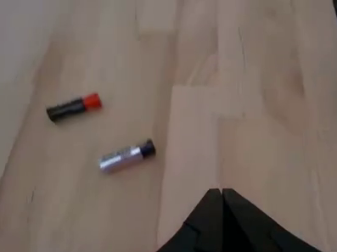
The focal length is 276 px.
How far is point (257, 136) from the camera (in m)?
0.26
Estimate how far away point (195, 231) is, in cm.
7.0
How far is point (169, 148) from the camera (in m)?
0.25
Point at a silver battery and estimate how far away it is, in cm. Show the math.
Location: (126, 157)
Edge pixels: (99, 167), (153, 146)
Apparent size = √((153 - 99)² + (167 - 146)²) = 58 px
Physical size ≈ 4.8 cm
Distance = focal length · physical size / apparent size = 276 · 4.8 / 58 = 22.8 cm
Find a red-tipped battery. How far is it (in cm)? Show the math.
Location: (74, 107)
Edge pixels: (48, 116), (100, 99)
Apparent size = √((100 - 48)² + (116 - 99)²) = 55 px
Physical size ≈ 4.8 cm
Distance = focal length · physical size / apparent size = 276 · 4.8 / 55 = 24.1 cm
